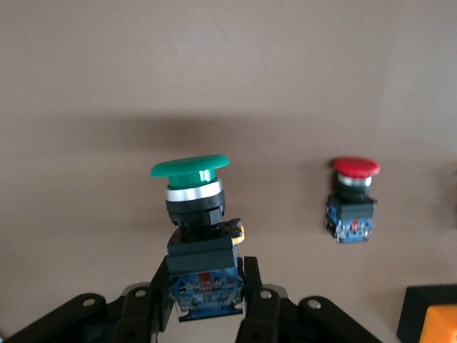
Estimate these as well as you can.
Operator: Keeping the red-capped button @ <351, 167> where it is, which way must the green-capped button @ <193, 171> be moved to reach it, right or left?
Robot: right
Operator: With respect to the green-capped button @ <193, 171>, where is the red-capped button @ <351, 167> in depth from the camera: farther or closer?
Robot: farther
